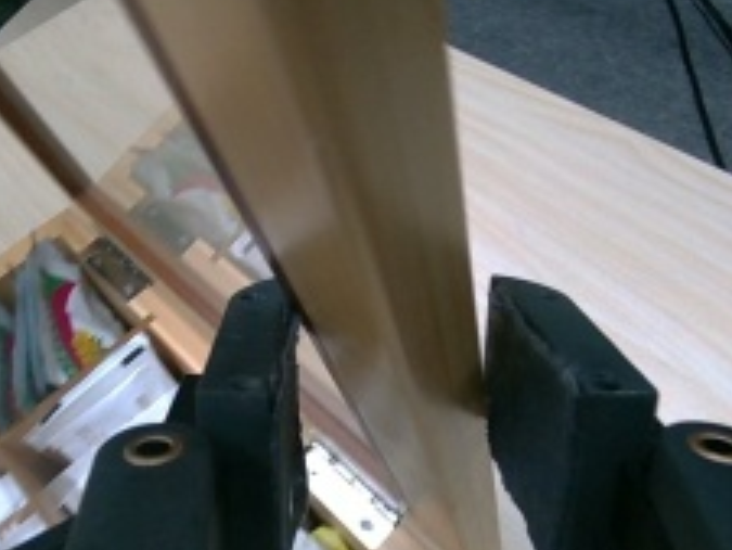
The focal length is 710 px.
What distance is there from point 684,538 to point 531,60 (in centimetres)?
146.7

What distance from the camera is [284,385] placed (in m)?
0.081

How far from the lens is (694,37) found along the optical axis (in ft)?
4.633

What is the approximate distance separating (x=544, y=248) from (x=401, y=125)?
31.8cm

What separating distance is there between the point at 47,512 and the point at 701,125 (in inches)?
51.25

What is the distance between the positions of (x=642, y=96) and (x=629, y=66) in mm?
86

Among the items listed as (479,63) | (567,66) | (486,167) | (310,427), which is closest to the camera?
(310,427)

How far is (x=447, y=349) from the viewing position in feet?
0.282

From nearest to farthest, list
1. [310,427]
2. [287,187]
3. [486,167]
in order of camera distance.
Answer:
[287,187], [310,427], [486,167]

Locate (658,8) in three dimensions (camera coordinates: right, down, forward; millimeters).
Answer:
(596, -545, 1477)

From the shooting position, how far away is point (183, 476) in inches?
2.52

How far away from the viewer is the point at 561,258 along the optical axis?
1.177ft

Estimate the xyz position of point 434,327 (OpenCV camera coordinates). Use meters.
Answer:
(0.008, 0.006, 0.080)

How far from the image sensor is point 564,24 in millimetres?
1479

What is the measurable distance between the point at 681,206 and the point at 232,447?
350mm

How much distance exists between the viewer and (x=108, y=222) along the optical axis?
0.290m

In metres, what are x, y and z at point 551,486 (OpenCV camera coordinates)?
(0.021, 0.024, 0.080)

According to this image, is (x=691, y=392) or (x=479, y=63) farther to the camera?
(x=479, y=63)

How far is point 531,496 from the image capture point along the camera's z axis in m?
0.087

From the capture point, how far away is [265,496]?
7.5cm

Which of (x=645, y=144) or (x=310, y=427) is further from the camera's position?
(x=645, y=144)

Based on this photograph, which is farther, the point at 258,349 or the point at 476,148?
the point at 476,148

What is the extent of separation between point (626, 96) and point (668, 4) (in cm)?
29.7
